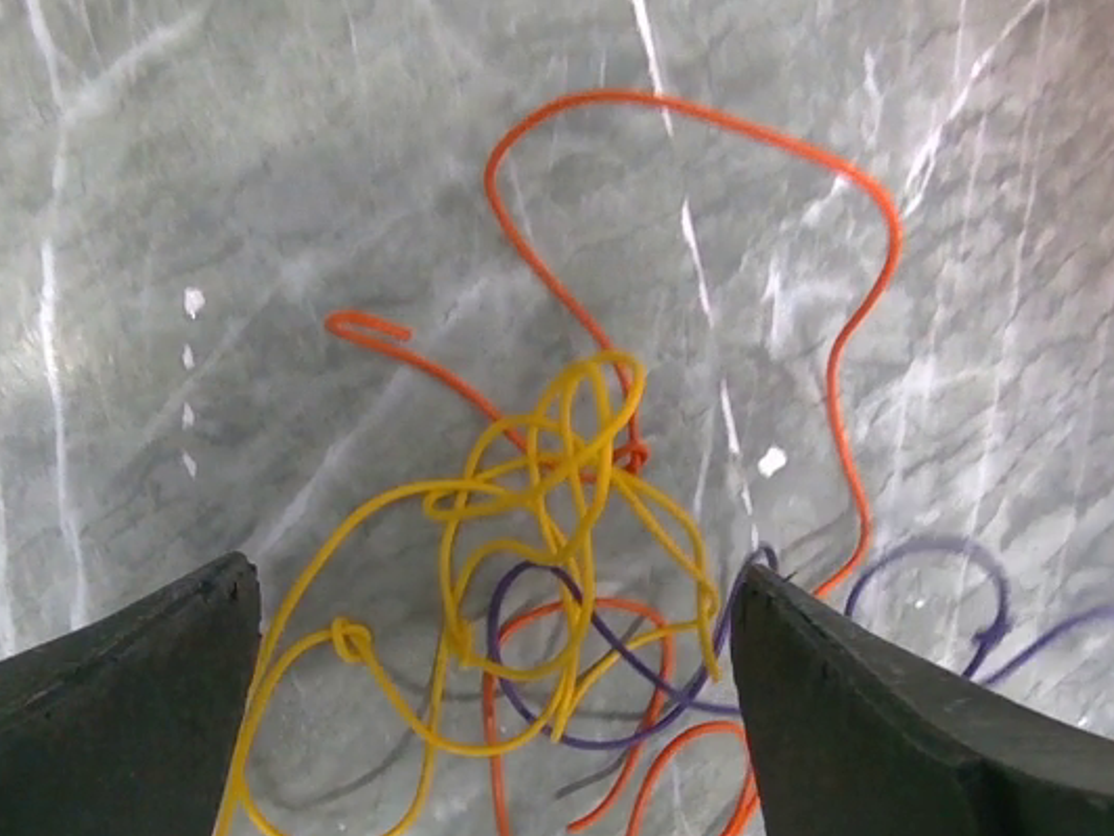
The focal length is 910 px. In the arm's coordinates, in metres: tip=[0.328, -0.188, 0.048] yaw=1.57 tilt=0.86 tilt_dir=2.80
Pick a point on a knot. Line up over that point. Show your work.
Knot: pixel (352, 638)
Going straight down, the gripper lands at: (437, 541)
Error right in the picture ≈ -0.017 m
Error up in the picture ≈ -0.019 m
Picture right, in the arm's axes = (cos(yaw), sin(yaw)) = (cos(1.57), sin(1.57)) = (0.001, 1.000)
Picture up, in the arm's axes = (-sin(yaw), cos(yaw)) = (-1.000, 0.001)
Move = error right × picture right + error up × picture up = -0.017 × (0.001, 1.000) + (-0.019) × (-1.000, 0.001) = (0.019, -0.017) m
Goal = tip + move = (0.328, -0.188) + (0.019, -0.017) = (0.347, -0.205) m
Distance to move = √(0.019² + (-0.017)²) = 0.025 m
Lined up already (within 0.02 m)? 0.025 ≥ 0.02, so no
